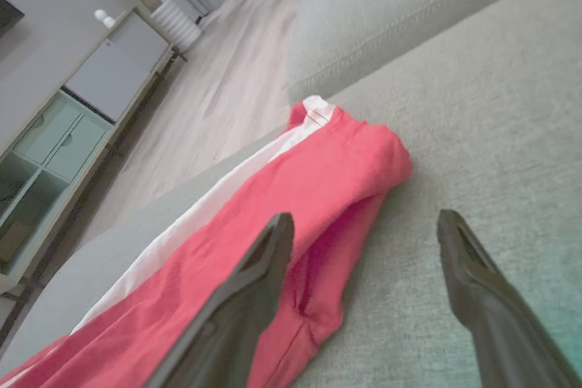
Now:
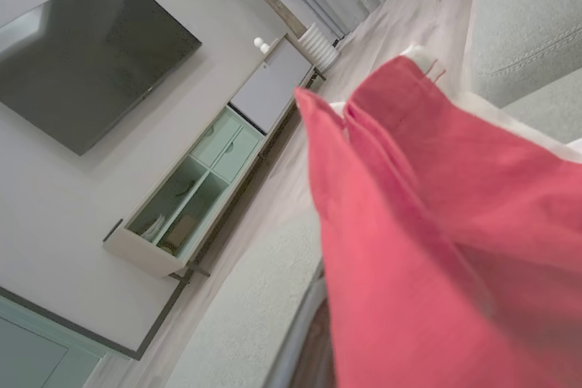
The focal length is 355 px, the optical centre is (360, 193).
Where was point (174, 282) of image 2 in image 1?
[8, 303]
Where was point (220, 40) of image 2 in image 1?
[50, 10]
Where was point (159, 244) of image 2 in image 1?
out of view
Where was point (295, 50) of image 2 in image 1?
[147, 26]
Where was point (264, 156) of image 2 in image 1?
[114, 147]
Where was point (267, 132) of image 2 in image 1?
[116, 120]
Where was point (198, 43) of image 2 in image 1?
[18, 14]
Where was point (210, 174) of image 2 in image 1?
[42, 172]
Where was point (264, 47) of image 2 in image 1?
[108, 21]
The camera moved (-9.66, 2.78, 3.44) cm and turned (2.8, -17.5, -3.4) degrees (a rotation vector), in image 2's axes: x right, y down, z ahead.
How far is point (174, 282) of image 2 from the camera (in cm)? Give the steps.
Same point in image 1: (8, 303)
Lens distortion: too large to triangulate
Depth ≈ 202.1 cm
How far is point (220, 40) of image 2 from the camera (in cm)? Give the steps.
Same point in image 1: (50, 10)
Lens distortion: too large to triangulate
Depth ≈ 275.9 cm
